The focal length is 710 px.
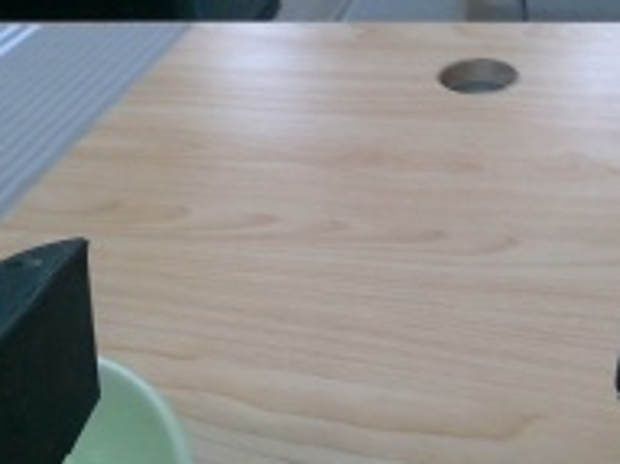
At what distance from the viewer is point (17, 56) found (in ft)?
1.872

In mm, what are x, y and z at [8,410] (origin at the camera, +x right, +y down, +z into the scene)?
(-31, 18, 71)

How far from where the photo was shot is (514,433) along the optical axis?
0.808 ft

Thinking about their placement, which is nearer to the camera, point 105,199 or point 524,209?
point 524,209

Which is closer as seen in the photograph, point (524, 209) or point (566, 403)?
point (566, 403)

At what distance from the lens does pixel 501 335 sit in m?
0.281

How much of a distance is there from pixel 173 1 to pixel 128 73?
1132 millimetres

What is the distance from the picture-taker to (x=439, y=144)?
15.56 inches

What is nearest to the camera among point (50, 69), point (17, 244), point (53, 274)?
point (53, 274)

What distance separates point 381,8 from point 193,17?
0.728 meters

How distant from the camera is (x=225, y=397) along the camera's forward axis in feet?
0.896

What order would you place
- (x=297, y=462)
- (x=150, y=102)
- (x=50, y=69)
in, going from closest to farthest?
(x=297, y=462) < (x=150, y=102) < (x=50, y=69)

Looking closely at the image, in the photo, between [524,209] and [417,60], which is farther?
[417,60]

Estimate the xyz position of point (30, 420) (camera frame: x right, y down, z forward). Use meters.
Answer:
(-0.030, 0.021, 0.076)

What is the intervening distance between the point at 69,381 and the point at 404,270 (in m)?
0.241

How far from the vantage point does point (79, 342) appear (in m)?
0.090

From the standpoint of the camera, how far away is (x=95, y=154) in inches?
17.05

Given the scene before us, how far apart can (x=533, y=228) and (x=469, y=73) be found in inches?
6.43

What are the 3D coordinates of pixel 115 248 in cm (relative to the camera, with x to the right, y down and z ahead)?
(-9.8, 0.8, 35.6)

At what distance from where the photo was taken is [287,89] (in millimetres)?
469

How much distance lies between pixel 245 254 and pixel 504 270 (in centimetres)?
12.0

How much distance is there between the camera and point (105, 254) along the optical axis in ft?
1.158

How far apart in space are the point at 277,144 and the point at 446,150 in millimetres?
98
